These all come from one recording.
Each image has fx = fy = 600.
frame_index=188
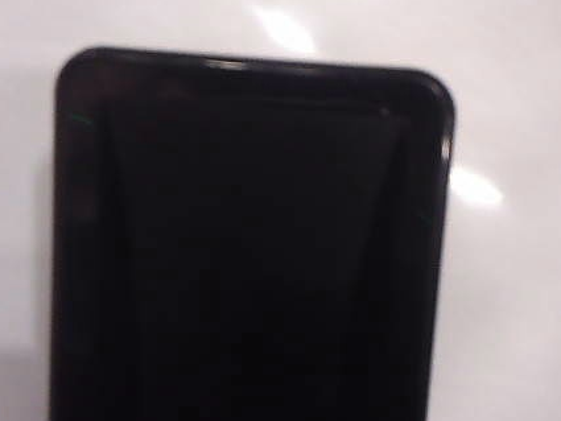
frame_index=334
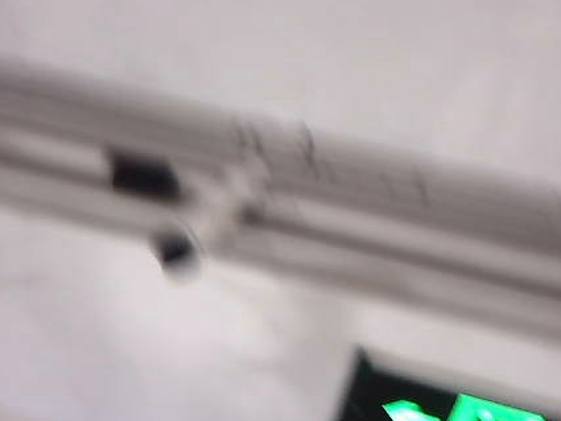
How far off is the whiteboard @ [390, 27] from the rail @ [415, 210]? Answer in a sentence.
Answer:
I'd say 165 mm.
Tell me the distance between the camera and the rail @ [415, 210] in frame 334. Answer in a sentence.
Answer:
The depth is 561 mm.
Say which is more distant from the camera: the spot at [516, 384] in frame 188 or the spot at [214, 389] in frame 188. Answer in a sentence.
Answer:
The spot at [516, 384] in frame 188 is the more distant one.
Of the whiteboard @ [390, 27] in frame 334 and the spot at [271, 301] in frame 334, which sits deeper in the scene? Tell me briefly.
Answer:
The spot at [271, 301] in frame 334.
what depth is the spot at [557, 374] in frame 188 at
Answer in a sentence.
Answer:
I'd say 120 mm.
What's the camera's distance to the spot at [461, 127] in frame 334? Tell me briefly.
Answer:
About 537 mm from the camera.
